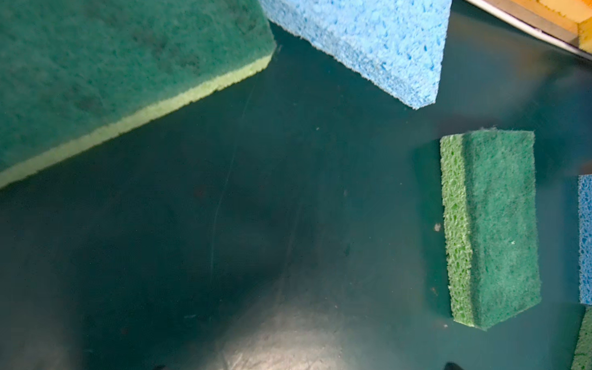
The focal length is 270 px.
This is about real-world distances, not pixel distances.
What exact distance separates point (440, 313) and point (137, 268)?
6.81 inches

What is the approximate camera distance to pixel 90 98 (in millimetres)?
86

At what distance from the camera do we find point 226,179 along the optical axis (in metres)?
0.119

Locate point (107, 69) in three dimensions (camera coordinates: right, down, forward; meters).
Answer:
(-0.056, -0.032, 0.088)

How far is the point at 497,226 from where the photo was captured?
0.163 metres

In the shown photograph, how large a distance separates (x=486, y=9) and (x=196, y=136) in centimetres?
20.3

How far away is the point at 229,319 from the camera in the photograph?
115mm

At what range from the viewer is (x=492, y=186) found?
6.40 inches

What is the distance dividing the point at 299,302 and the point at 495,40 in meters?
0.223

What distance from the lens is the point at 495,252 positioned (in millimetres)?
162

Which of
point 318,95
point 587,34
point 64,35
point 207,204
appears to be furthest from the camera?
point 587,34

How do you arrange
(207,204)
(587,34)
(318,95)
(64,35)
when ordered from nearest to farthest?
(64,35)
(207,204)
(318,95)
(587,34)

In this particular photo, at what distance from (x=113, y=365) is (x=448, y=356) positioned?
0.617 feet

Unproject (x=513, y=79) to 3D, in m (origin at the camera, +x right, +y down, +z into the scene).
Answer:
(0.168, -0.075, 0.212)

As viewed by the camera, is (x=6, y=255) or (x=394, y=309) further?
(x=394, y=309)

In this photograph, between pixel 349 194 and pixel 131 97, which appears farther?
pixel 349 194

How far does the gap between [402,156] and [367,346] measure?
103 millimetres

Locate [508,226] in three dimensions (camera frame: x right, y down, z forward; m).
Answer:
(0.135, 0.025, 0.168)

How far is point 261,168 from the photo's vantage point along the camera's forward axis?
0.411 ft

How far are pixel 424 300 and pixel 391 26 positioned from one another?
0.478 ft

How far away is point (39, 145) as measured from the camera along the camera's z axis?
81 millimetres

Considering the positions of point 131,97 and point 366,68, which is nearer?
point 131,97

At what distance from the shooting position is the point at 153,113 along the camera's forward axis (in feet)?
0.328
